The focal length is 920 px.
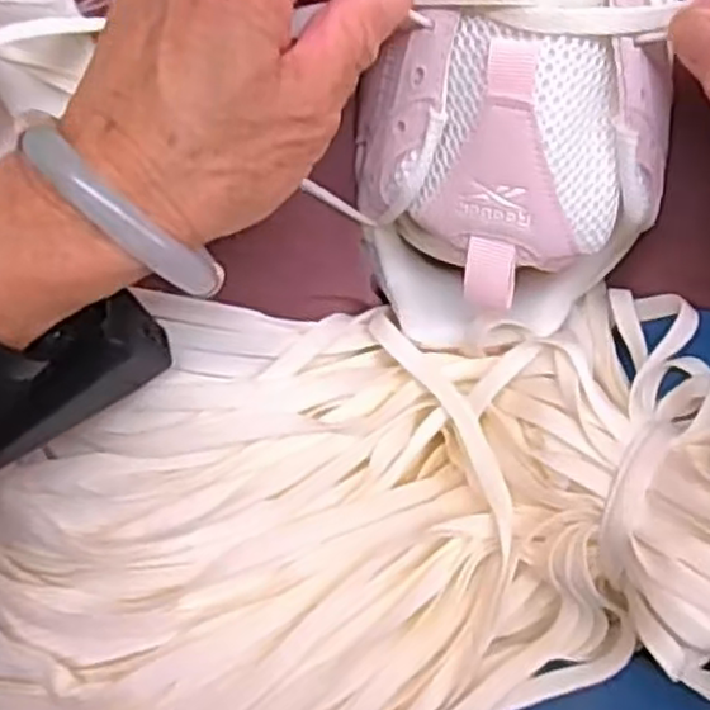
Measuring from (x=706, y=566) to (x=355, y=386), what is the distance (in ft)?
0.43

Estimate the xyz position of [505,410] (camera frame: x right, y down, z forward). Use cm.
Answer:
(5.6, 2.0, 34.0)

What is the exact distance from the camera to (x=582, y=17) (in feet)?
0.84

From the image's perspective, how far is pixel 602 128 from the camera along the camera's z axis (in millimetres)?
274

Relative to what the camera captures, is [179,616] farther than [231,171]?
Yes

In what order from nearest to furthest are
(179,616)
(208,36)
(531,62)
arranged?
(208,36), (531,62), (179,616)

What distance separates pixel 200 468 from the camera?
322 millimetres

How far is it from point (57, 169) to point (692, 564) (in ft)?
0.71

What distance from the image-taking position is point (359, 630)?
0.31 meters

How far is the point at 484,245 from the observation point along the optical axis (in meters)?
0.29

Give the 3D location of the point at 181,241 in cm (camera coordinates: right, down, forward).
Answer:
(-4.4, -3.0, 24.3)

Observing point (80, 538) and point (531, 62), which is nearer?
point (531, 62)

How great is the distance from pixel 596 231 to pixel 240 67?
12.4 cm

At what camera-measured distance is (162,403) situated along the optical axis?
0.32 m

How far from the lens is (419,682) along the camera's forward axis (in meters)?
0.32

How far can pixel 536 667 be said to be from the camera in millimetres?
321

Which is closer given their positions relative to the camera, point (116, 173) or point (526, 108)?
point (116, 173)

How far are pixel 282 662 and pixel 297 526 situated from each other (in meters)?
0.04

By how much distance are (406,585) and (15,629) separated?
4.84 inches

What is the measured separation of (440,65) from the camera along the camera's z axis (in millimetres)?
279

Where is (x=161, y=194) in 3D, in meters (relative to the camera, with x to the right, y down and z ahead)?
(-0.048, -0.041, 0.235)

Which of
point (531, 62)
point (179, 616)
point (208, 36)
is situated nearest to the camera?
point (208, 36)

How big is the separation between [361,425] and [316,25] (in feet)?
0.47
